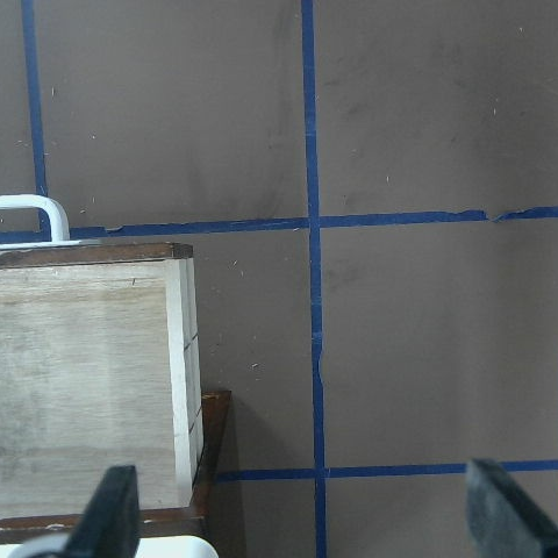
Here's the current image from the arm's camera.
Hey, is the handle near (21, 200) within 10 centimeters of your fingertips right now?
A) No B) Yes
Answer: A) No
